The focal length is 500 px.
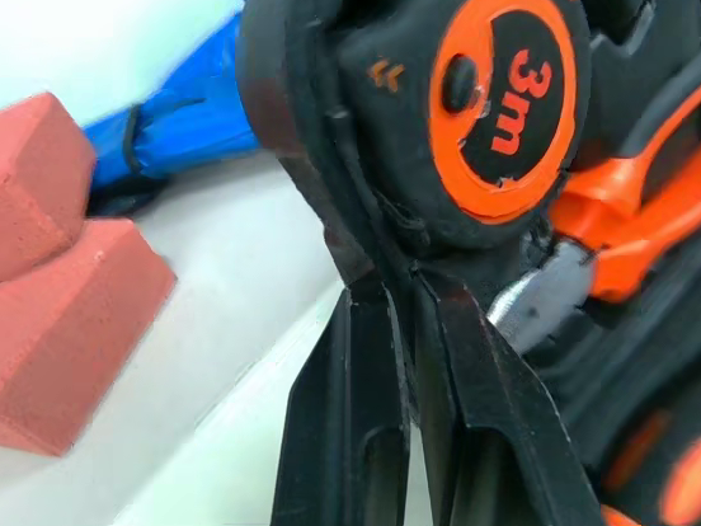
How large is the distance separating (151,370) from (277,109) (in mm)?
196

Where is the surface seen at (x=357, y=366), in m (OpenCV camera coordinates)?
(0.001, 0.014, 0.067)

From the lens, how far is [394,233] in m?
0.085

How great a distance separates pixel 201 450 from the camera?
7.54 inches

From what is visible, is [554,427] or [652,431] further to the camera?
[652,431]

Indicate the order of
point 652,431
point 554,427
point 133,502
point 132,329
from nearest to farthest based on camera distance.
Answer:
point 554,427
point 652,431
point 133,502
point 132,329

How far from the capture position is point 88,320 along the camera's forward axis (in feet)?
0.747

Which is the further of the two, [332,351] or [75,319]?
[75,319]

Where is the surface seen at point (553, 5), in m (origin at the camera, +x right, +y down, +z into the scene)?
(0.034, -0.044, 0.084)

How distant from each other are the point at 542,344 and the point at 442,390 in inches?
2.72

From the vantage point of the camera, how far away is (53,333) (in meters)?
0.214

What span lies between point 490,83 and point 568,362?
7.8 centimetres

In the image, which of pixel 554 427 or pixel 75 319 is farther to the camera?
pixel 75 319

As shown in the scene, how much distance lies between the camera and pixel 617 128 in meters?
0.113

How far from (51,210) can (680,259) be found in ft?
0.835

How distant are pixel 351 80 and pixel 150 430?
0.615 feet

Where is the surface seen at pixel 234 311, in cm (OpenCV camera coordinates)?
(-5.6, 2.3, 24.2)

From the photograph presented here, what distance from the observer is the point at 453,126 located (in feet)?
0.263

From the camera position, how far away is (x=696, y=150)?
13.1cm

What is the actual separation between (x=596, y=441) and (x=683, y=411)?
23 millimetres

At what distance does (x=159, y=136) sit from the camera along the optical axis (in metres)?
0.328

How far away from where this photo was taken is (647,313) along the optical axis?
12.8 cm

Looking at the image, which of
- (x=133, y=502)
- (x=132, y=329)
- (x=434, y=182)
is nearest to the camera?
(x=434, y=182)
